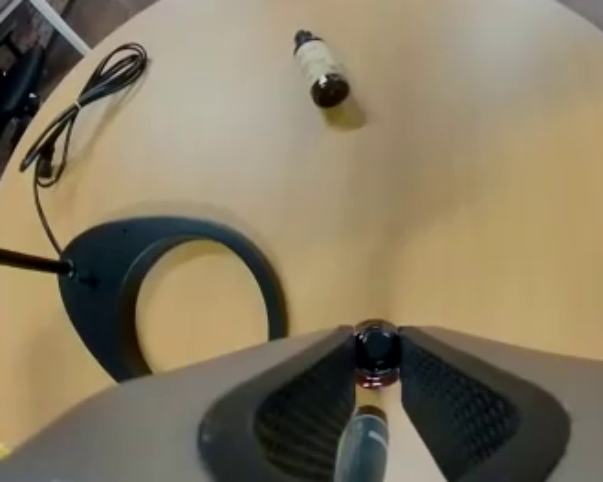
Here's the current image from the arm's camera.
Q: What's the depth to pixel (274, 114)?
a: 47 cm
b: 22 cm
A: b: 22 cm
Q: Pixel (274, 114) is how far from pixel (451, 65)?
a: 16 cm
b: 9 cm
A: a: 16 cm
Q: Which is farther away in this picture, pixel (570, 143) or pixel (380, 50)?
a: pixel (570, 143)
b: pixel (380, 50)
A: b: pixel (380, 50)
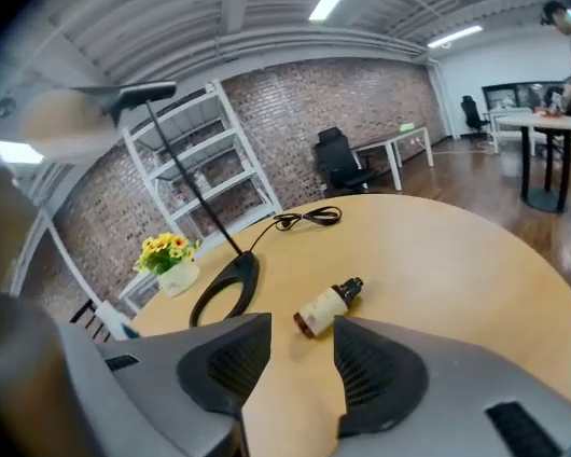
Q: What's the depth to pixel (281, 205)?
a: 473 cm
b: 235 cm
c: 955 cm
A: b: 235 cm
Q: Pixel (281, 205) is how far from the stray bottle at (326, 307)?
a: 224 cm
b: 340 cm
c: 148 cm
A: a: 224 cm
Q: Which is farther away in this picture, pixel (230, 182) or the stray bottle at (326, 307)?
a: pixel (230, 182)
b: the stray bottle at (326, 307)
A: a: pixel (230, 182)
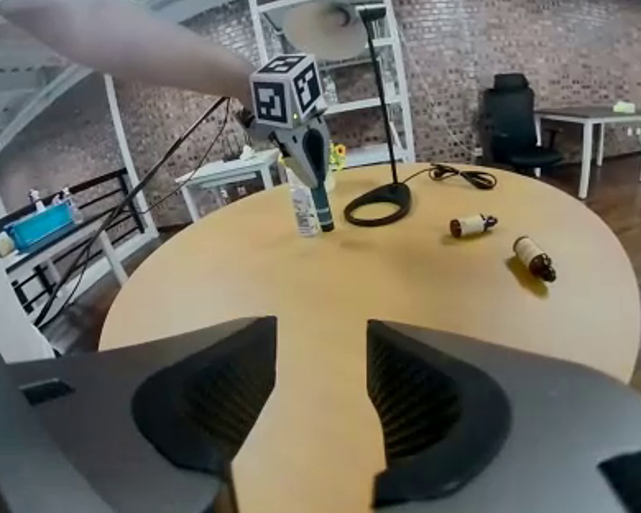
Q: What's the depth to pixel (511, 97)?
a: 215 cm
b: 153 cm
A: b: 153 cm
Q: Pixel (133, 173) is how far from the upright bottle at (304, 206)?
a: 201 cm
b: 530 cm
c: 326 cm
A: c: 326 cm
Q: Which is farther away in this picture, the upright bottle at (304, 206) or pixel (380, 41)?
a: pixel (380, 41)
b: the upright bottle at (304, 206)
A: a: pixel (380, 41)
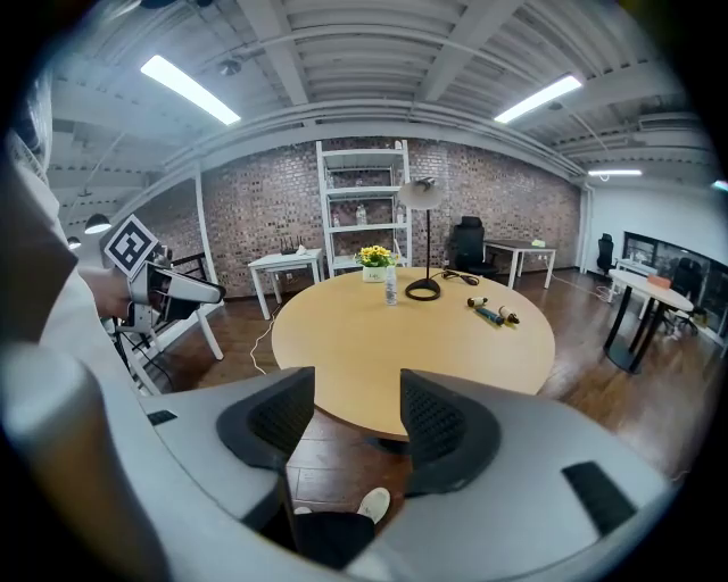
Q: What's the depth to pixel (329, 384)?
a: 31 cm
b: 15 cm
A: a: 31 cm
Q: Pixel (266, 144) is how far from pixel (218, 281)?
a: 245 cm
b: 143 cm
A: a: 245 cm
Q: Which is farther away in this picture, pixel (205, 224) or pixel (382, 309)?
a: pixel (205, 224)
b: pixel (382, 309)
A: a: pixel (205, 224)
